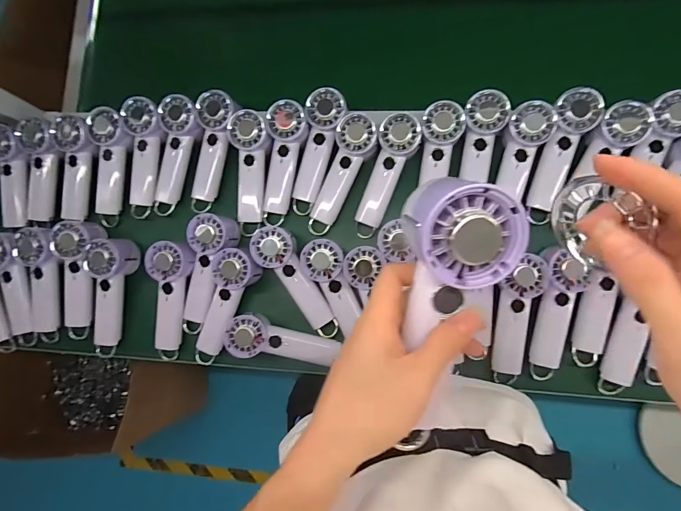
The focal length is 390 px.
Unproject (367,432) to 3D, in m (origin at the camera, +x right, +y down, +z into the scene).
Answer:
(0.015, 0.099, 0.219)

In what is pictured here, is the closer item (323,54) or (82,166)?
(82,166)

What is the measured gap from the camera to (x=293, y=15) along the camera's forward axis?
976mm

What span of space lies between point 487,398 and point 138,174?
25.23 inches

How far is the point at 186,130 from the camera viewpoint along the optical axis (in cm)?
64.8

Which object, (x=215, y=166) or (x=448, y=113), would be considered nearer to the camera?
(x=448, y=113)

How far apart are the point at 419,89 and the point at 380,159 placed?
69.9 centimetres

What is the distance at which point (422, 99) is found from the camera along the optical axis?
47.17 inches

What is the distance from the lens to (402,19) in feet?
3.463

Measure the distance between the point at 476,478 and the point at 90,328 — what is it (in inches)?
25.14

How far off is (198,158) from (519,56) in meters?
0.963

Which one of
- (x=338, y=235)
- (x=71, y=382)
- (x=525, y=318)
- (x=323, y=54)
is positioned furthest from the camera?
(x=71, y=382)

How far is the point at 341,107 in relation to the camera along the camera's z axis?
23.74 inches

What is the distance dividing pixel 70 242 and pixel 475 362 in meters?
0.672

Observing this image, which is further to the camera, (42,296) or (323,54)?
(323,54)

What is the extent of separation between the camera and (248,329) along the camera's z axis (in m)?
0.587

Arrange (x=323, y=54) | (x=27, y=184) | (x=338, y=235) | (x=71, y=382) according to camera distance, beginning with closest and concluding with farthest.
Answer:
(x=338, y=235) → (x=27, y=184) → (x=323, y=54) → (x=71, y=382)

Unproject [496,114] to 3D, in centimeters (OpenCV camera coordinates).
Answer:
(22.8, -20.6, 56.9)

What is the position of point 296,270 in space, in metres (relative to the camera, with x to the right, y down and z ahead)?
(-0.068, 0.023, 0.607)

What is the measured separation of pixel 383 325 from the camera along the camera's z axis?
0.242 m

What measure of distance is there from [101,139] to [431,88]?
2.987 ft

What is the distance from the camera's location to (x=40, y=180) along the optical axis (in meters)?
0.696

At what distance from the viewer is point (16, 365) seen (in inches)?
41.86
